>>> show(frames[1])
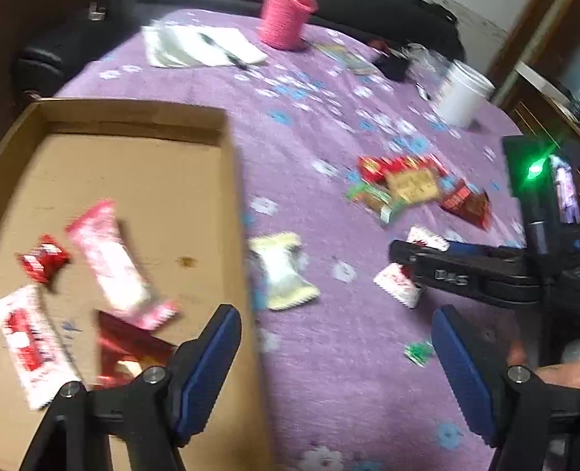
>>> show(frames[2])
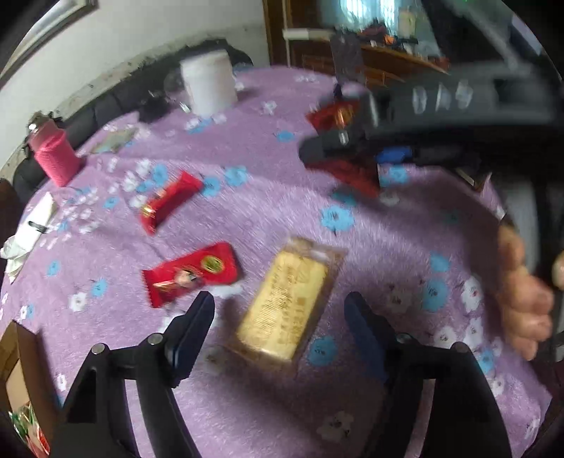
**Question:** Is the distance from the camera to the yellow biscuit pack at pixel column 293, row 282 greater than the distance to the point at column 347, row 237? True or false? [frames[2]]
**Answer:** false

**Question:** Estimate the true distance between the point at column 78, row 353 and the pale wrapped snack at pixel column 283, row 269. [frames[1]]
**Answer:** 14.7 centimeters

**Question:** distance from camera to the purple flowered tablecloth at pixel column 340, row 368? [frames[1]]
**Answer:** 19.8 centimeters

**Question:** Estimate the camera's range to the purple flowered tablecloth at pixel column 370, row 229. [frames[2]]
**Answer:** 13.9 centimeters

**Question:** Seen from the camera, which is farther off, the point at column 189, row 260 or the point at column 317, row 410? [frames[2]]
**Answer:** the point at column 189, row 260

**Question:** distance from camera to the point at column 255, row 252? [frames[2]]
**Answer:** 15.3 centimeters

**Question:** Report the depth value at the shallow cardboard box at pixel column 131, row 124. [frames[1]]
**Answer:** 26.2 centimeters

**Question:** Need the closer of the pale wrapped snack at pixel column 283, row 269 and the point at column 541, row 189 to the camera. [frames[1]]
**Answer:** the point at column 541, row 189

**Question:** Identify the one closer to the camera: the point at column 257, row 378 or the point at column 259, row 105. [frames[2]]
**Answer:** the point at column 257, row 378

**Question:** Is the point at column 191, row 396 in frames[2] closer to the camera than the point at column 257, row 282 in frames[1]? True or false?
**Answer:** true

